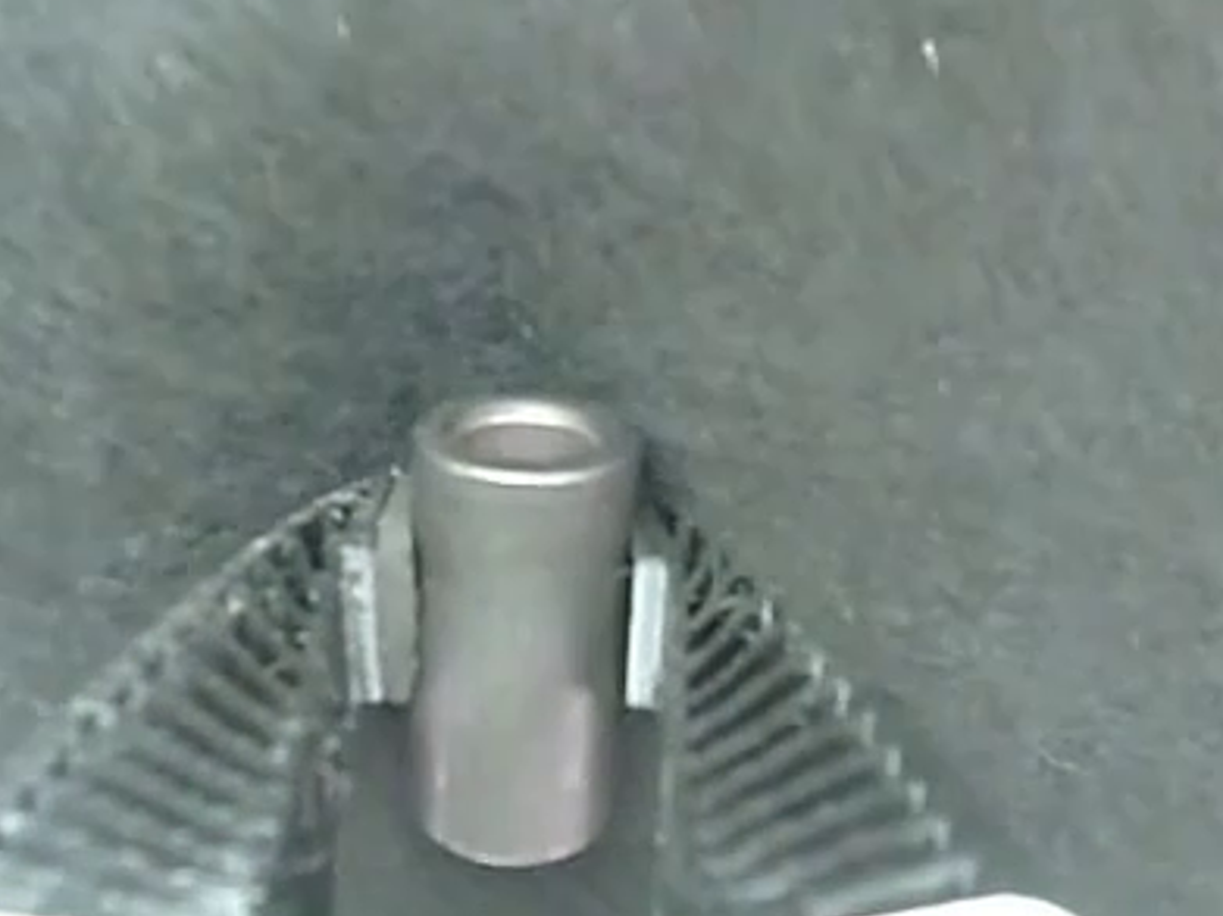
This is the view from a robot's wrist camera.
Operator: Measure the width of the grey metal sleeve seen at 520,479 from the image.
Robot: ~1.8 centimeters
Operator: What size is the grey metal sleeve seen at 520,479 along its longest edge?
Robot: ~4.2 centimeters
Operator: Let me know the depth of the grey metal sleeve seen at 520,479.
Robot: ~11.7 centimeters
